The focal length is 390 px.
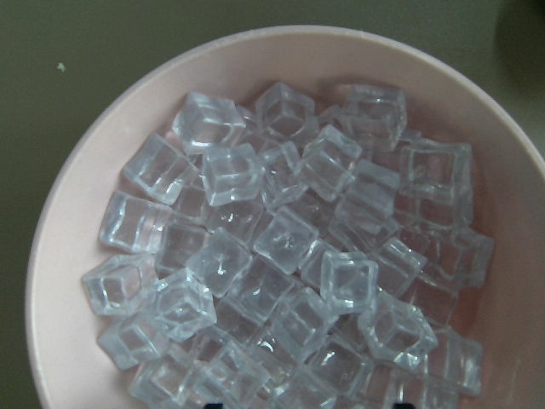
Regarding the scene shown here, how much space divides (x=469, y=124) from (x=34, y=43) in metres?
0.278

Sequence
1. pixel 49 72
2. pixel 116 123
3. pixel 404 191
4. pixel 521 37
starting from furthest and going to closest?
pixel 49 72 > pixel 521 37 > pixel 404 191 > pixel 116 123

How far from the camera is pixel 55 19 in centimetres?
27.0

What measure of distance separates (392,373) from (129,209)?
0.139 m

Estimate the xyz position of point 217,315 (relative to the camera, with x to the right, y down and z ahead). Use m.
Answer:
(-0.026, 0.052, 0.182)

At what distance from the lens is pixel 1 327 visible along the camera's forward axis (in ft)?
0.812

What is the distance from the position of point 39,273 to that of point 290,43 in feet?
0.433

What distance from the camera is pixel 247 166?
181mm

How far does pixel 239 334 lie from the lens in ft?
0.597

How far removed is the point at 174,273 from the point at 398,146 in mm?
117

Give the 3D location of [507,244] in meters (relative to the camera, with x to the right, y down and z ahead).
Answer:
(0.098, 0.017, 0.165)

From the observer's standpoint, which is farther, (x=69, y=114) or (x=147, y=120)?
(x=69, y=114)

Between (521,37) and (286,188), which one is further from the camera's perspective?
(521,37)

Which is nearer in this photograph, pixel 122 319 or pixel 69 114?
pixel 122 319

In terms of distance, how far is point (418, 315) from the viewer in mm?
176

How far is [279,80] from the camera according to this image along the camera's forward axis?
0.574 ft

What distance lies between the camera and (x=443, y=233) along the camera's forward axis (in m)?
0.177

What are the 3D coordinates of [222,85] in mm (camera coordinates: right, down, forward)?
(-22, -51, 170)

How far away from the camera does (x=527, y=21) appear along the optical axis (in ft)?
0.804

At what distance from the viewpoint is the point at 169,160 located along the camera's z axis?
178 mm

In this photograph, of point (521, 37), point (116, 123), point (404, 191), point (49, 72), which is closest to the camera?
point (116, 123)

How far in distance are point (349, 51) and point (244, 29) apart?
0.125 meters
